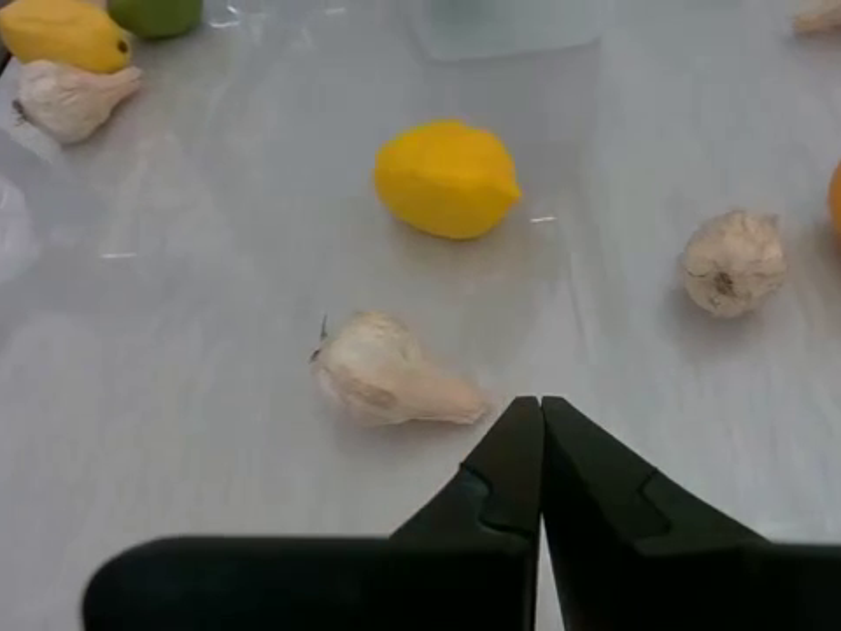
**Making a two-panel strip of the lemon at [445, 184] and the garlic bulb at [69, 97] arranged as they are in the photo, which panel goes on the left, the lemon or the garlic bulb? Answer in JSON.**
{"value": "the garlic bulb"}

**Which side of the photo is the garlic bulb on, right or left? Answer in JSON.**
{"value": "left"}

